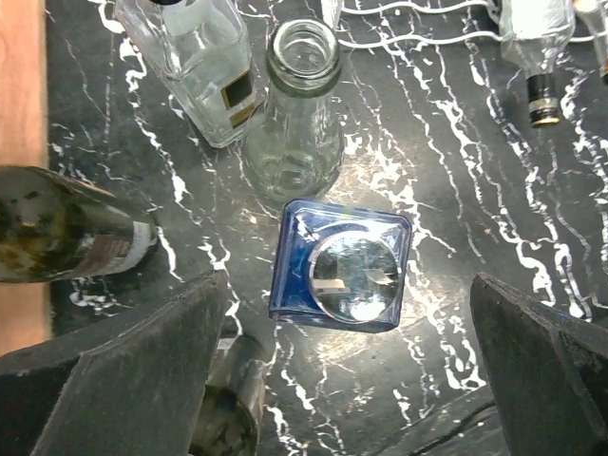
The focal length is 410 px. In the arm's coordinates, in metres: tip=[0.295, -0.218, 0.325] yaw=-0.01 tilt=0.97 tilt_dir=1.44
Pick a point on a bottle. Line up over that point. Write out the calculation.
Bottle: pixel (48, 230)
Spot straight below the gripper: (346, 280)
Offset right in the image ≈ -0.158 m
Offset up in the image ≈ 0.024 m
Image right, in the arm's axes = (cos(yaw), sin(yaw)) = (cos(-0.01), sin(-0.01)) = (1.000, -0.010)
Image up, in the arm's axes = (-sin(yaw), cos(yaw)) = (0.010, 1.000)
Move = offset right × image right + offset up × image up = -0.158 × (1.000, -0.010) + 0.024 × (0.010, 1.000) = (-0.158, 0.026) m
Goal = tip + move = (0.295, -0.218) + (-0.158, 0.026) = (0.137, -0.192) m
Length of the move = √((-0.158)² + 0.026²) = 0.160 m
Lined up to begin with (within 0.02 m)? 0.160 ≥ 0.02, so no
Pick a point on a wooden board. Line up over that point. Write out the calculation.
Wooden board: pixel (4, 322)
Spot straight below the gripper: (346, 280)
Offset right in the image ≈ -0.281 m
Offset up in the image ≈ -0.052 m
Image right, in the arm's axes = (cos(yaw), sin(yaw)) = (cos(-0.01), sin(-0.01)) = (1.000, -0.010)
Image up, in the arm's axes = (-sin(yaw), cos(yaw)) = (0.010, 1.000)
Move = offset right × image right + offset up × image up = -0.281 × (1.000, -0.010) + (-0.052) × (0.010, 1.000) = (-0.282, -0.049) m
Goal = tip + move = (0.295, -0.218) + (-0.282, -0.049) = (0.013, -0.267) m
Length of the move = √((-0.282)² + (-0.049)²) = 0.286 m
Lined up to begin with (within 0.02 m)? 0.286 ≥ 0.02, so no
